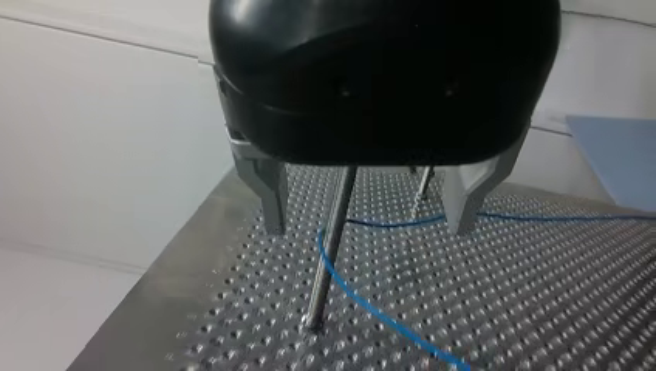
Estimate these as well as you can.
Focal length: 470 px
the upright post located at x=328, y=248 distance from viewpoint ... 0.31 metres
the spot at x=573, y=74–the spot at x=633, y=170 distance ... 0.39 metres
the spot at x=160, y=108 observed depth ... 1.24 metres
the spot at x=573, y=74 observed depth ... 1.30 metres
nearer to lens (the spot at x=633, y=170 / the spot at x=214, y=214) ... The spot at x=214, y=214
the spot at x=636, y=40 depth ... 1.26 metres
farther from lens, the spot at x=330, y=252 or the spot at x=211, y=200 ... The spot at x=211, y=200
